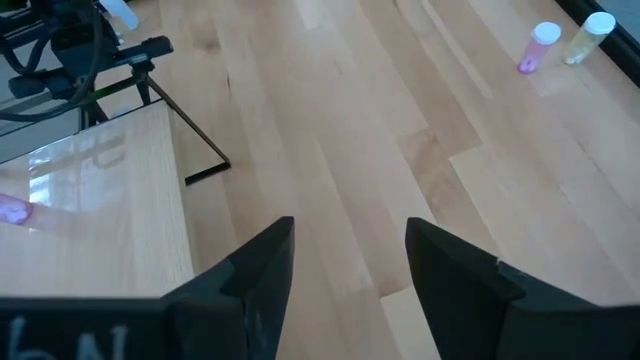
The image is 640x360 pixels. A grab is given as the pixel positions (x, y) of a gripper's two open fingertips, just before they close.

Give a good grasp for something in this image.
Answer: [[516, 43], [557, 57]]

